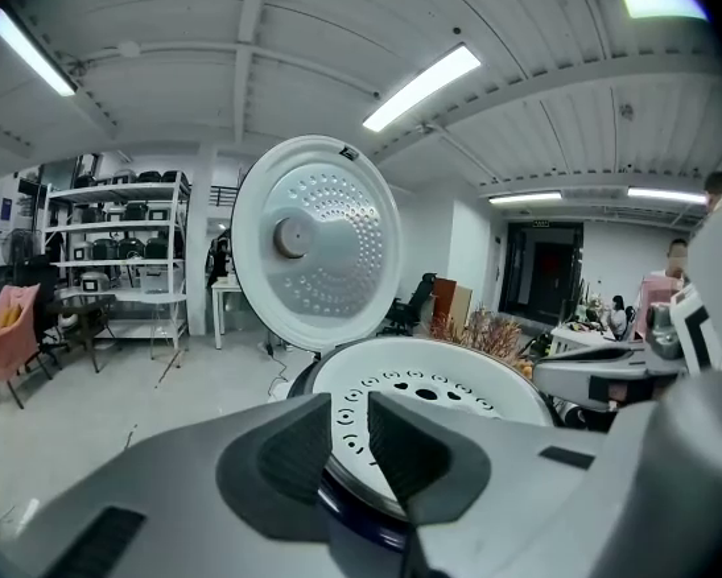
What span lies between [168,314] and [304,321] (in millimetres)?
3004

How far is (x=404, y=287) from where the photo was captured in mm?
3840

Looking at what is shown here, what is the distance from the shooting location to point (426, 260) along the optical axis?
3.452 meters

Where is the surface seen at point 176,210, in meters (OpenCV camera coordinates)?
(-1.920, -0.853, 1.531)

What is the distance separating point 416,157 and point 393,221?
3.101 metres

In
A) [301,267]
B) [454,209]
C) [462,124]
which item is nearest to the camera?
[301,267]

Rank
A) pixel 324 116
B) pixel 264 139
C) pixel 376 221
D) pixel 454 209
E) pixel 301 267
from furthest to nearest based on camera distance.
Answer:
pixel 454 209 → pixel 264 139 → pixel 324 116 → pixel 376 221 → pixel 301 267

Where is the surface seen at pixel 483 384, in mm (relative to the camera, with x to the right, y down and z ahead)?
(121, 92, 168)

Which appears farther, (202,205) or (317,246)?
(202,205)

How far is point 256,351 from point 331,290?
2.216 meters

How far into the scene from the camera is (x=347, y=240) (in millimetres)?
260

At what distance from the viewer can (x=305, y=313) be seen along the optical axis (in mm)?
219

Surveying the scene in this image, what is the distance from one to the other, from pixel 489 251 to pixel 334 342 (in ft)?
14.842

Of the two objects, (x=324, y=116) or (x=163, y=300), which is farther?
(x=324, y=116)

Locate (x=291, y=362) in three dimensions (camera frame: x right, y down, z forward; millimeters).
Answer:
(-720, 762, 1909)

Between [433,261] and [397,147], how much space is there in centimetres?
189.0

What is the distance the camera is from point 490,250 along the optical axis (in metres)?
3.788

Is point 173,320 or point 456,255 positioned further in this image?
point 456,255

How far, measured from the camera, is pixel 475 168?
2.642m

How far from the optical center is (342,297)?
264 millimetres

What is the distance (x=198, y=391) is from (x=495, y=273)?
17.485 feet

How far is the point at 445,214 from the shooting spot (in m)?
3.137

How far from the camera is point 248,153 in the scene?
7.235ft
